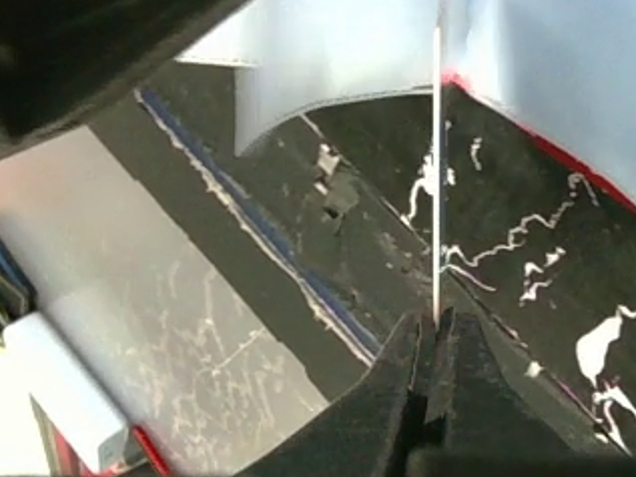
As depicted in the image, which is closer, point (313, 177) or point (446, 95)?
point (446, 95)

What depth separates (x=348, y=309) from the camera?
0.31 metres

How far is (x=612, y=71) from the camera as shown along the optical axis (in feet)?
0.51

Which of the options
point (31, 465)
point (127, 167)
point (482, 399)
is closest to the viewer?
point (482, 399)

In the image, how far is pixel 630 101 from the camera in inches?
6.12

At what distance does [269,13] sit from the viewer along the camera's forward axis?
0.659 feet

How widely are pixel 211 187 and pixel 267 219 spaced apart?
32 millimetres

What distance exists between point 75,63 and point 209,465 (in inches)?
18.69

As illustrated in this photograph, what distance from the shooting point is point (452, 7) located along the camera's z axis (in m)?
0.18

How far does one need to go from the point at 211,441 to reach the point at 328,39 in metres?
0.37

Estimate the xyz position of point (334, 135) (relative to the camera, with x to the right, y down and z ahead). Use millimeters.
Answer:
(6, -31, 268)

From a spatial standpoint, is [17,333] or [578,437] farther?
[17,333]

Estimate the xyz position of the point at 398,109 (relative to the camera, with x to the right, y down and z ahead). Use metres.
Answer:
(0.022, -0.035, 0.235)

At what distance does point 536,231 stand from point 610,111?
5.6cm

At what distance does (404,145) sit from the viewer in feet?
0.79

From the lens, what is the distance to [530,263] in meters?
0.22

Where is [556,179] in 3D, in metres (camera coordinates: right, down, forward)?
(0.056, -0.014, 0.198)

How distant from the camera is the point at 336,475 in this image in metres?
0.08

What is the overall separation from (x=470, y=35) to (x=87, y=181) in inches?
12.87

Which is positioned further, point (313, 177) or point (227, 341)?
point (227, 341)

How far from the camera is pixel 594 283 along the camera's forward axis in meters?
0.20

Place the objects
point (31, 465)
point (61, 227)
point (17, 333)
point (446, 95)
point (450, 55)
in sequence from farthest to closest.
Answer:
point (31, 465), point (17, 333), point (61, 227), point (446, 95), point (450, 55)

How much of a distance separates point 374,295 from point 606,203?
119mm
